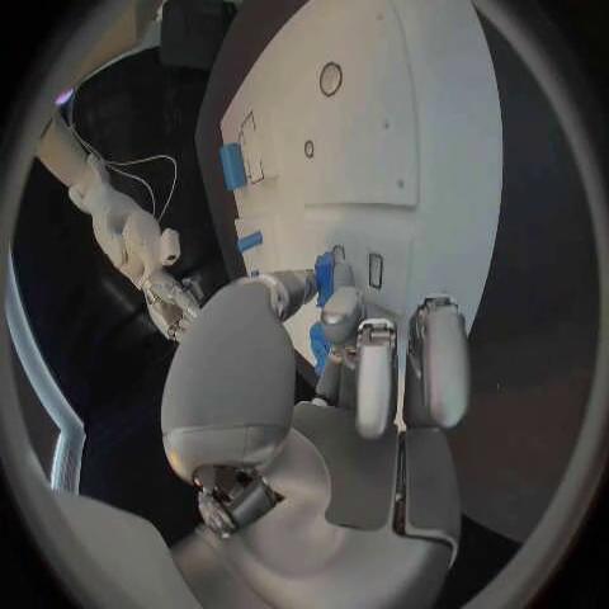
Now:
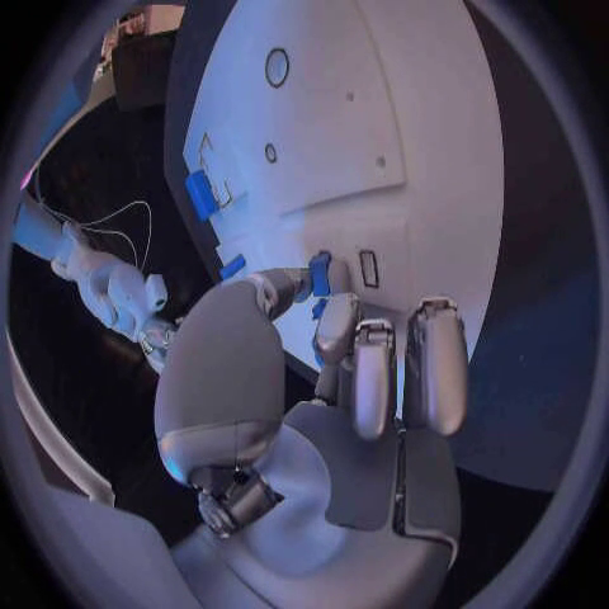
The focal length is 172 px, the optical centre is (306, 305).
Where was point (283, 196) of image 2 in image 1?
[312, 189]
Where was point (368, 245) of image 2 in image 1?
[377, 250]
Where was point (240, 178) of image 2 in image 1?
[275, 162]
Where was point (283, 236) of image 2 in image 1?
[304, 225]
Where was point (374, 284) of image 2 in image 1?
[378, 286]
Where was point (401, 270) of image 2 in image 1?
[402, 279]
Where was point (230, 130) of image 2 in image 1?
[274, 117]
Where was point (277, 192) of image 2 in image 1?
[307, 184]
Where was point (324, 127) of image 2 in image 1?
[359, 142]
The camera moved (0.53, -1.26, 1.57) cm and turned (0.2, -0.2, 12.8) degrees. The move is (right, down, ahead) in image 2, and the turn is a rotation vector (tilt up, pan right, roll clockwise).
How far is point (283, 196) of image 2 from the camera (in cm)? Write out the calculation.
In image 1: (312, 189)
Lens distortion: too large to triangulate
Estimated depth ~ 12.6 cm
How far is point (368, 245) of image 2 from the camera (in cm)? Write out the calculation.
In image 1: (377, 250)
Lens distortion: too large to triangulate
Estimated depth ~ 10.2 cm
